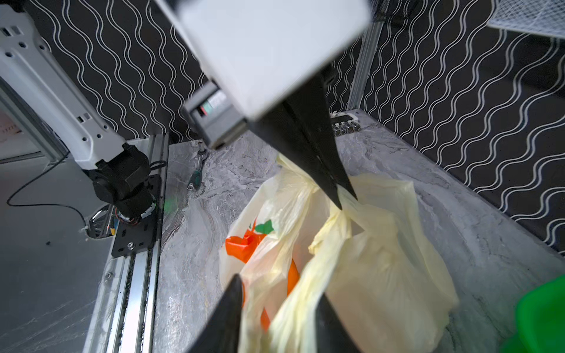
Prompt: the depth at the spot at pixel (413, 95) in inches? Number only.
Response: 24.3

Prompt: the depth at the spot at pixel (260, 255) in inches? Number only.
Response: 5.1

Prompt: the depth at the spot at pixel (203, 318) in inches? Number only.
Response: 11.9

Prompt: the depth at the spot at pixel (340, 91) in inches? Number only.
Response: 31.6

